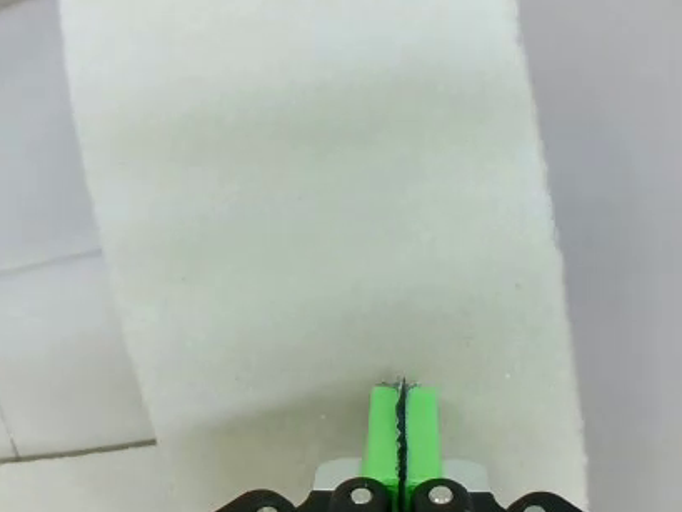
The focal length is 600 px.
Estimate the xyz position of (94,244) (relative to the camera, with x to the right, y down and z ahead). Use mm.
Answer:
(-111, -5, 257)

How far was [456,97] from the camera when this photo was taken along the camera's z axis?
0.147 metres

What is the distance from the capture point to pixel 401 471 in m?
0.115

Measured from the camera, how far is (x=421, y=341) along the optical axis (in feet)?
0.508

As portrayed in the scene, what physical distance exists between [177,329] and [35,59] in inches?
6.93

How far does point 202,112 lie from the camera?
0.480 ft

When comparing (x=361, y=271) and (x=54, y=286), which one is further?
(x=54, y=286)

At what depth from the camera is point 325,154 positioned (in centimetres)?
14.8

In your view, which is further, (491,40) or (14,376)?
(14,376)

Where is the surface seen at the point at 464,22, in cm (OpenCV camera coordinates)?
(3.1, -6.0, 14.4)

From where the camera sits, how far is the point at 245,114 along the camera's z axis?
0.147 meters

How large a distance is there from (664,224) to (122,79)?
242 millimetres

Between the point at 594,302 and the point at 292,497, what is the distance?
0.177 metres

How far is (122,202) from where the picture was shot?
0.488 feet

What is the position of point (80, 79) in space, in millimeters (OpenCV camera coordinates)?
(-69, -46, 144)

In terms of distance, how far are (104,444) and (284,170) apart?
0.194m

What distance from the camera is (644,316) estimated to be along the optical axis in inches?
10.44

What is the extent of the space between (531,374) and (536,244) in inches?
1.40

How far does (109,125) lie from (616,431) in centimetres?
26.4

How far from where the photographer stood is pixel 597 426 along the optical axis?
27.2cm

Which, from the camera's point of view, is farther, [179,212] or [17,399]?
[17,399]
